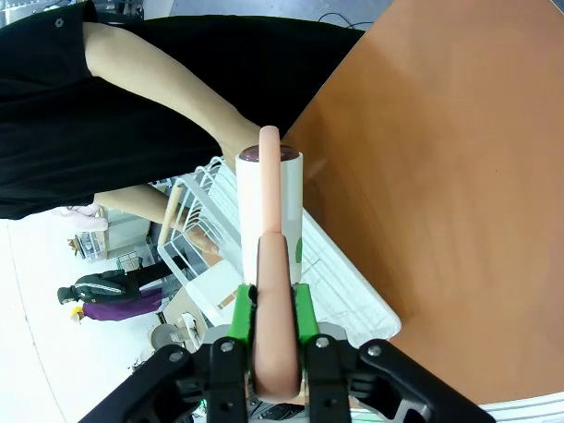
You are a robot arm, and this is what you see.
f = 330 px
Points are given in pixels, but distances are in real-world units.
point column 50, row 350 distance from point column 471, row 274: 5.6 metres
distant one of point column 405, row 188, point column 63, row 392: point column 63, row 392
Distance (point column 86, row 338, point column 525, row 253): 5.6 metres
point column 55, row 320 distance from viewpoint: 4.3 metres
